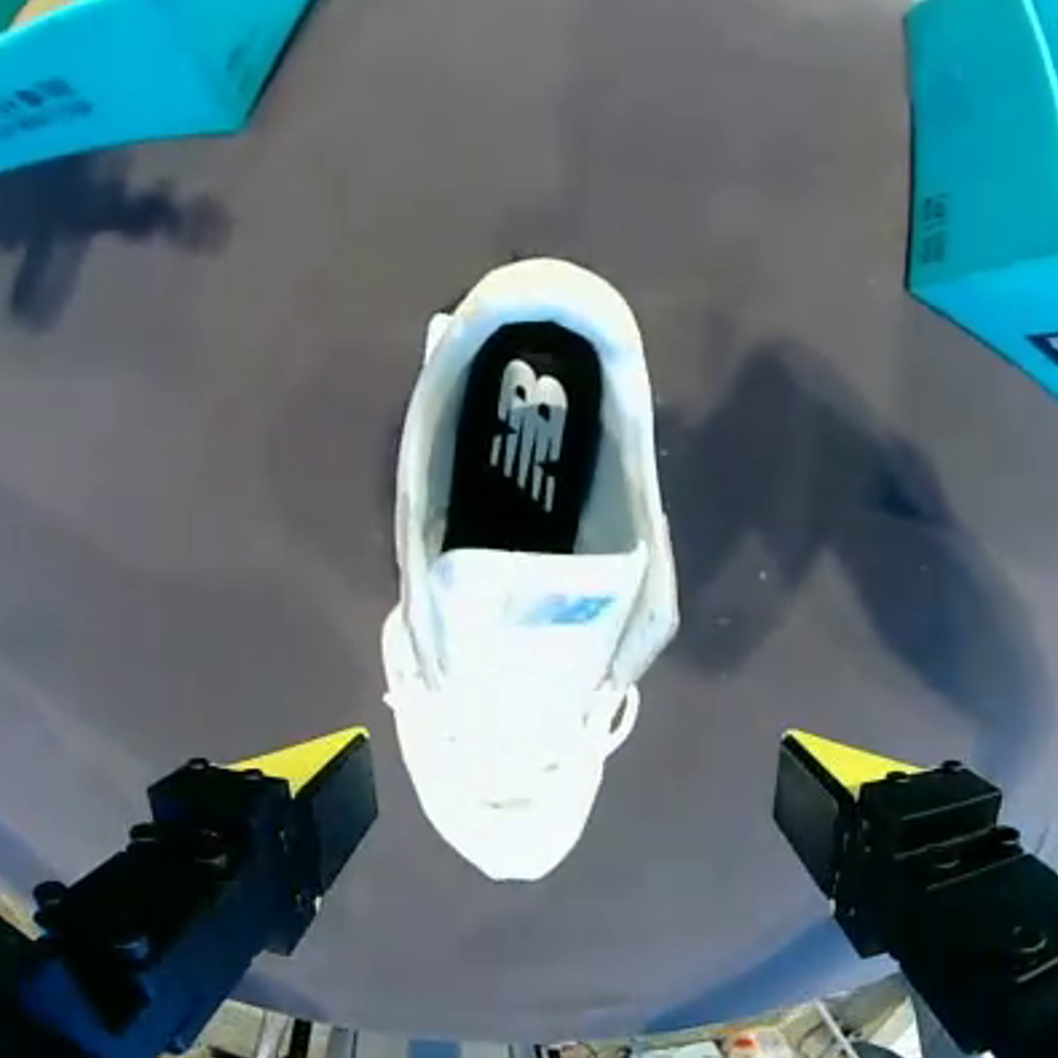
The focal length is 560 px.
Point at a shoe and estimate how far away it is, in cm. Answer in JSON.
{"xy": [526, 628], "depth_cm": 16.8}
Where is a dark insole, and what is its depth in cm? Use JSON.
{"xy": [531, 384], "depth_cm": 22.5}
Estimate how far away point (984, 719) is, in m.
0.373
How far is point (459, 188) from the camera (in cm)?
23.9
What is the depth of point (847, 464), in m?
0.303
